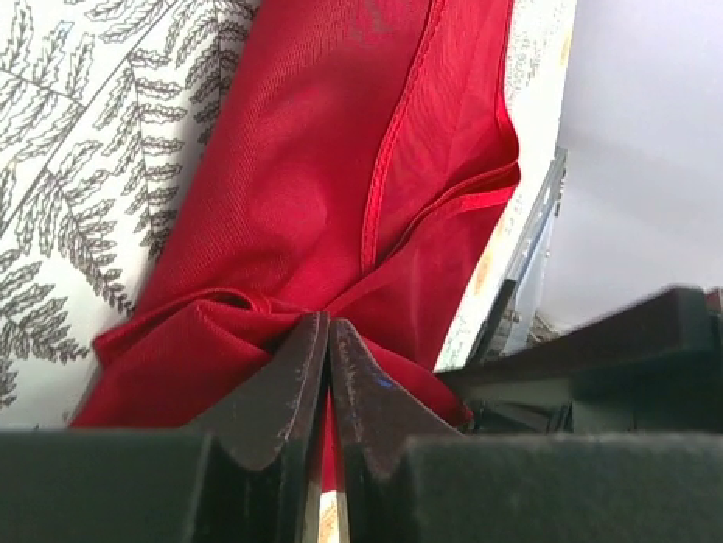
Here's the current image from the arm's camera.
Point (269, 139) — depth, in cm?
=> 12.8 centimeters.
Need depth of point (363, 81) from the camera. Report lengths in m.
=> 0.159 meters.
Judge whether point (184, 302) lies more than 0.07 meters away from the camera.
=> Yes.
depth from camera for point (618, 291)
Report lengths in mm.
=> 752 millimeters.
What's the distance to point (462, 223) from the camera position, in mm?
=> 273 millimeters.
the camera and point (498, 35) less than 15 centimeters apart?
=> No.
